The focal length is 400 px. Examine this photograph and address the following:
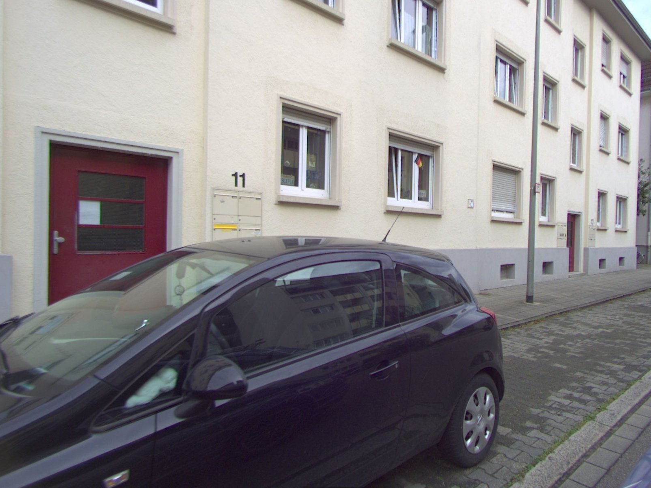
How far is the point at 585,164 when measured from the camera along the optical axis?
14821 mm

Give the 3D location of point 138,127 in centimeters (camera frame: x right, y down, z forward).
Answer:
(-229, -137, 507)

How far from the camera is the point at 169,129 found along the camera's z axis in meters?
5.33

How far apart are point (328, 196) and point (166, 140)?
109 inches

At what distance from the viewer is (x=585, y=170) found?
14819 millimetres

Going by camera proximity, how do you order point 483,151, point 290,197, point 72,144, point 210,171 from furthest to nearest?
point 483,151, point 290,197, point 210,171, point 72,144

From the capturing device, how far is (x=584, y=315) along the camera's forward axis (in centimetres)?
773

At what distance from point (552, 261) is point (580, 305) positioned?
15.7 feet

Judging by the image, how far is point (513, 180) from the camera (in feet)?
37.5

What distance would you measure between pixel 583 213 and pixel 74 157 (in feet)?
52.9

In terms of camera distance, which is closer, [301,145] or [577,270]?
[301,145]

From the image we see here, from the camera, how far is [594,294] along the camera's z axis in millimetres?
10115

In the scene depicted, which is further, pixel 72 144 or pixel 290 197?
pixel 290 197

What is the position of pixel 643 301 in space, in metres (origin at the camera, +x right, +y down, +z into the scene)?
(7.79, 1.36, 9.53)

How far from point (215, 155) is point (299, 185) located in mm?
1502

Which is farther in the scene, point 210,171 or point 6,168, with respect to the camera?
point 210,171

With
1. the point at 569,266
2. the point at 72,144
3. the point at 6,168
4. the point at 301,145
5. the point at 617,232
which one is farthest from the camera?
the point at 617,232

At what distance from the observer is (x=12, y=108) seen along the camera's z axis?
14.3 ft

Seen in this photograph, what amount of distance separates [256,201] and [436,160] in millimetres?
4593

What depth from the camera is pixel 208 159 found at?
5.52 meters

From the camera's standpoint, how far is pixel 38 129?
446 centimetres

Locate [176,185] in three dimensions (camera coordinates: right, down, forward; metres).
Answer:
(-1.95, -0.75, 5.42)

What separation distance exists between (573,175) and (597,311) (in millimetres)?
7582
